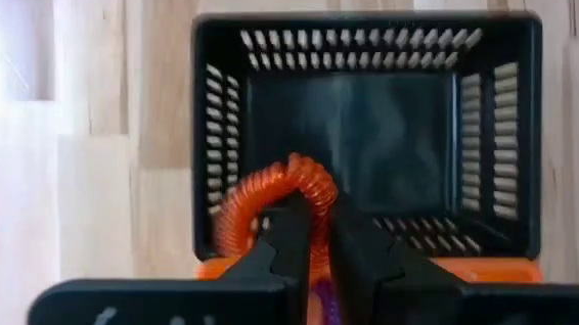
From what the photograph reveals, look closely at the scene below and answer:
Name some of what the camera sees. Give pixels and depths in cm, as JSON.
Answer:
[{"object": "orange spring keychain", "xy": [268, 193], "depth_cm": 11.4}]

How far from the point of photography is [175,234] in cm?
23.1

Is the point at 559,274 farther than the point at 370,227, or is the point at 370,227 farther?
the point at 559,274

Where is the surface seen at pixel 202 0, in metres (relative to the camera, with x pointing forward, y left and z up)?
(0.238, 0.064, 0.118)

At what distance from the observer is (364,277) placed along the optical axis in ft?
0.22

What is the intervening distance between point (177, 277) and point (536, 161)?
22.3 cm

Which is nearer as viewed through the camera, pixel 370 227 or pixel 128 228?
pixel 370 227

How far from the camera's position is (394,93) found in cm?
22.1

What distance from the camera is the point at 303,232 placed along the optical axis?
7.8 centimetres

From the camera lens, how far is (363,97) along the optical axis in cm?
22.2

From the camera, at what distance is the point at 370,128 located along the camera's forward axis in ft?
0.73

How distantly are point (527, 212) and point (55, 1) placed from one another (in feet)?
1.09

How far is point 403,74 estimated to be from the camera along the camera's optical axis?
220 millimetres

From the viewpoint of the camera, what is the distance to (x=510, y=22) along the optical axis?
0.503 ft

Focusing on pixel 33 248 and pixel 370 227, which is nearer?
pixel 370 227

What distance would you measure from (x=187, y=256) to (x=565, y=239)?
258mm

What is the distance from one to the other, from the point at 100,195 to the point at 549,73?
1.074ft

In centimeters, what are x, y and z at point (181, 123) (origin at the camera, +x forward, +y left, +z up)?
(23.5, 7.6, 2.8)
